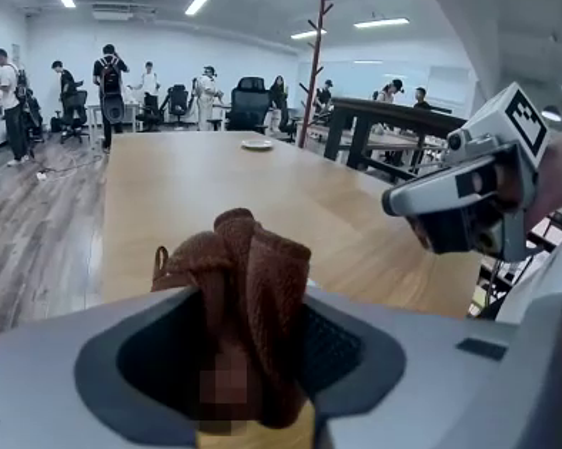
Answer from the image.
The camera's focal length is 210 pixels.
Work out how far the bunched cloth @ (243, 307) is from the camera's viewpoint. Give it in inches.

4.1 in

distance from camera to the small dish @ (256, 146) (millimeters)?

824 mm

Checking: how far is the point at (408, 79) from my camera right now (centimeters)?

370.8 cm

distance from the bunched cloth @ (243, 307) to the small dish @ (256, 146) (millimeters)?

807 mm

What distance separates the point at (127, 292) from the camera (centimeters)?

19.8 cm

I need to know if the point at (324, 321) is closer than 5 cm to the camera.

no

